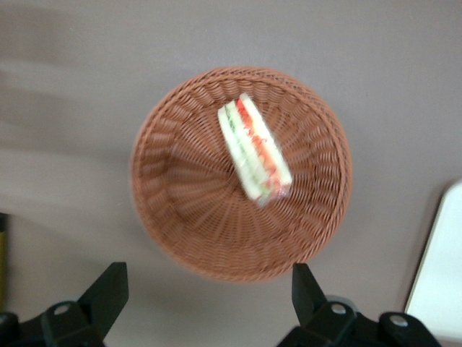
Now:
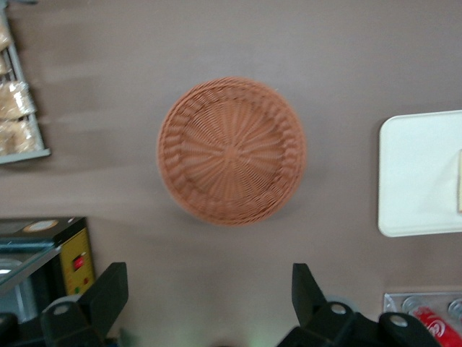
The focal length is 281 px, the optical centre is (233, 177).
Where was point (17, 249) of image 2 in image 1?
out of view
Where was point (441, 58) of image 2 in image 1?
out of view
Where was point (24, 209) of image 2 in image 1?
out of view
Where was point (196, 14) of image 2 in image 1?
out of view
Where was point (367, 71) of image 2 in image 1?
[451, 111]
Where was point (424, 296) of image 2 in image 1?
out of view
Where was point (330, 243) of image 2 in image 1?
hidden
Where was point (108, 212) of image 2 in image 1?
[44, 215]
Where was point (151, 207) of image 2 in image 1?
[108, 223]
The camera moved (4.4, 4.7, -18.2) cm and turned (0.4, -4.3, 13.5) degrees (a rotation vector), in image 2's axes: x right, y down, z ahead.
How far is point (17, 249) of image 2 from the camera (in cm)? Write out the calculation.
Same point in image 1: out of view, so can't triangulate
Depth ≈ 52.2 cm
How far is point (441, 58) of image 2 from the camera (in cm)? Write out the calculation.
Same point in image 1: out of view, so can't triangulate
Depth ≈ 55.1 cm
